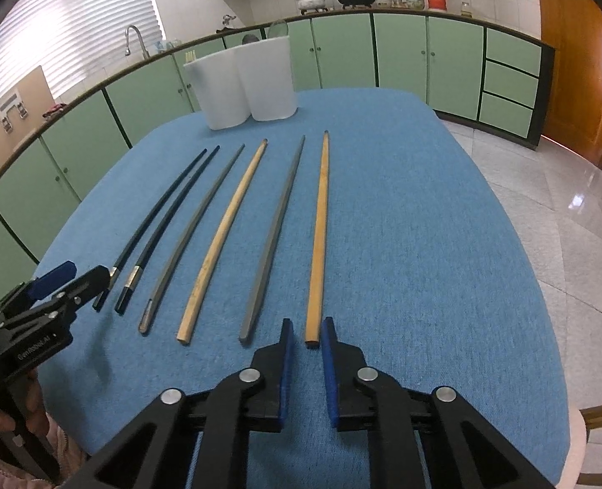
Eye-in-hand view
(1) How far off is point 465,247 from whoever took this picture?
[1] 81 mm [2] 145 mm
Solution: [2] 145 mm
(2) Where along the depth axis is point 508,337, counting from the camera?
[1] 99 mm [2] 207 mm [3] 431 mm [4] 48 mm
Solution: [1] 99 mm
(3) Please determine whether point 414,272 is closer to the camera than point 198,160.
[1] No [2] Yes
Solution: [2] Yes
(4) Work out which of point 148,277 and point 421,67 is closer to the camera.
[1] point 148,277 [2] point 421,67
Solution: [1] point 148,277
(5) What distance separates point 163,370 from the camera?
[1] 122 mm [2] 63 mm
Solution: [1] 122 mm
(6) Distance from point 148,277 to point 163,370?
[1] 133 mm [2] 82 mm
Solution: [2] 82 mm
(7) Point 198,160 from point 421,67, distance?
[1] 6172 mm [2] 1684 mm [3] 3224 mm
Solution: [2] 1684 mm
